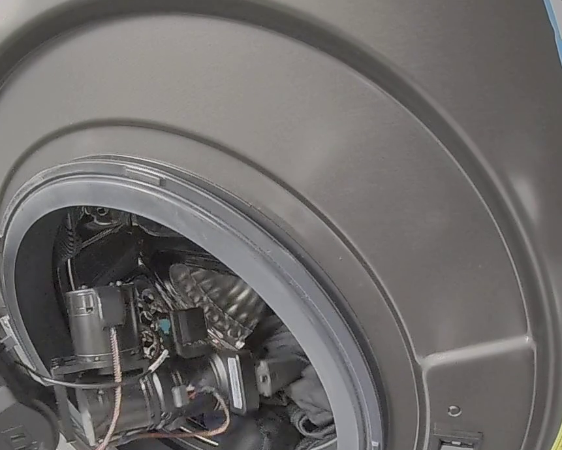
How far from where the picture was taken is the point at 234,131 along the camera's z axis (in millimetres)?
125

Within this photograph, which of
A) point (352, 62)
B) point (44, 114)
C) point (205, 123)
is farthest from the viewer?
point (44, 114)

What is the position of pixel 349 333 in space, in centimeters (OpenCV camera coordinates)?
(2.7, 3.9, 12.9)

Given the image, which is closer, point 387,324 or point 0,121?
point 387,324

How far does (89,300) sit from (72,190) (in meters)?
0.110

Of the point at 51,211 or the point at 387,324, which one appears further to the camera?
the point at 51,211

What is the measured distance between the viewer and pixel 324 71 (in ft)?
0.356

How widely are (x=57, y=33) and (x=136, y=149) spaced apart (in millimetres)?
65

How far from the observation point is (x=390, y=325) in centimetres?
13.0

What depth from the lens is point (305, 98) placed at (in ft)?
0.373

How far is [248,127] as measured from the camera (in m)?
0.124

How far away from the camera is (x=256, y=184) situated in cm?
12.9

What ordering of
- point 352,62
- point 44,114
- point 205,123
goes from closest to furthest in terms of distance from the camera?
1. point 352,62
2. point 205,123
3. point 44,114

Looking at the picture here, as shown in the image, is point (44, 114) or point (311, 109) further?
point (44, 114)

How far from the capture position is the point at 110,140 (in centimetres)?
14.5

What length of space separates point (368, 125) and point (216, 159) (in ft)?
0.179

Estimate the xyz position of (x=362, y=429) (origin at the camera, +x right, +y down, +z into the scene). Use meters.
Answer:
(0.042, 0.086, 0.139)

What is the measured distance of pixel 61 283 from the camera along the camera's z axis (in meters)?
0.285

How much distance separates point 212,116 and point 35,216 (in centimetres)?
13.1

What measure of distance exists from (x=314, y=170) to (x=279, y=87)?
0.095 feet

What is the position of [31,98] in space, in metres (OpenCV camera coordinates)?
(-0.122, -0.076, 0.149)

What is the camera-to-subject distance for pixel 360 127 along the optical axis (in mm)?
112
